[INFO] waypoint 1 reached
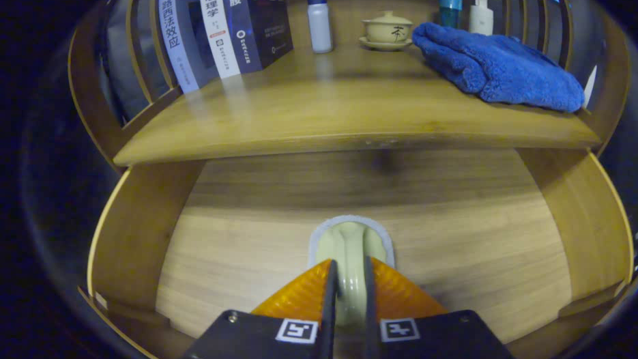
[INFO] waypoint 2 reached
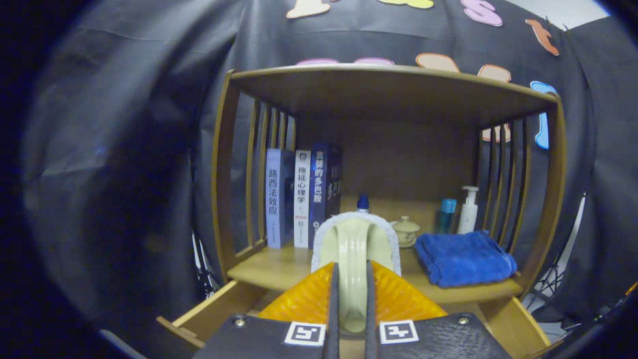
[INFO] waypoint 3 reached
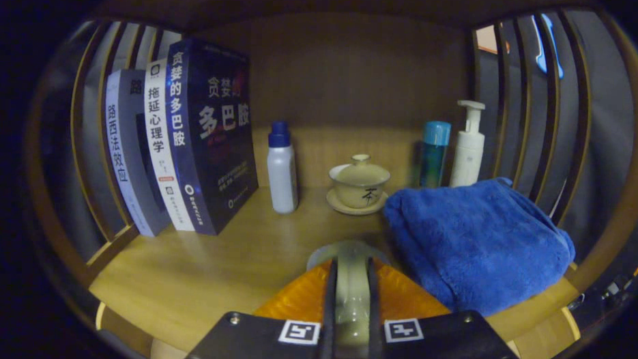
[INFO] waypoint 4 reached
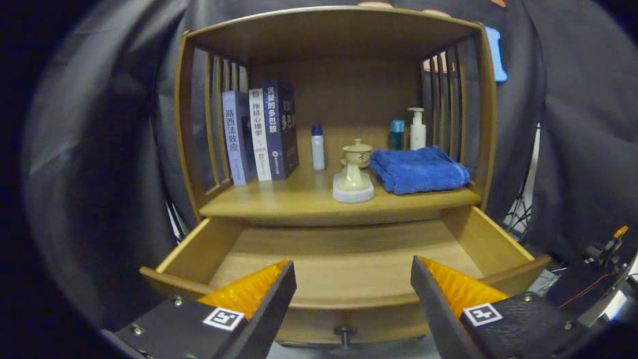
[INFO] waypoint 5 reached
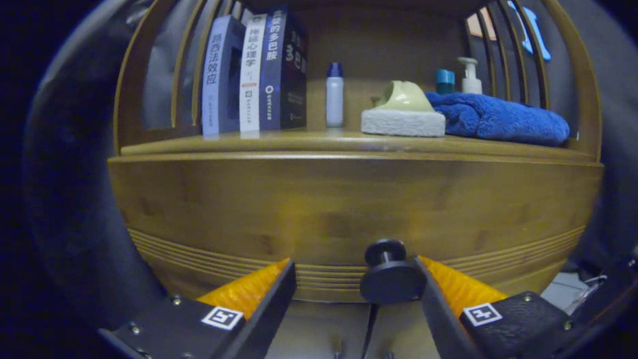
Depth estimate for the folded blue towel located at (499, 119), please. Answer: It's about 152 millimetres away.
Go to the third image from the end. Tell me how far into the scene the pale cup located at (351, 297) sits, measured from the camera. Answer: Estimated at 104 millimetres.
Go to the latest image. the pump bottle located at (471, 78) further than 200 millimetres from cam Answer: yep
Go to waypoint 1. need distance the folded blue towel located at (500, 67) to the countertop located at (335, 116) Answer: Close to 143 millimetres.
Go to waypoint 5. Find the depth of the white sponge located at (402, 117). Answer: Around 154 millimetres.
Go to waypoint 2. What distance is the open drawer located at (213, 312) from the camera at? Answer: Close to 272 millimetres.
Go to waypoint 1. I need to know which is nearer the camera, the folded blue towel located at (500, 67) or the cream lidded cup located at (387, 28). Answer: The folded blue towel sits closer.
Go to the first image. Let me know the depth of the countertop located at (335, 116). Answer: Its depth is about 149 millimetres.
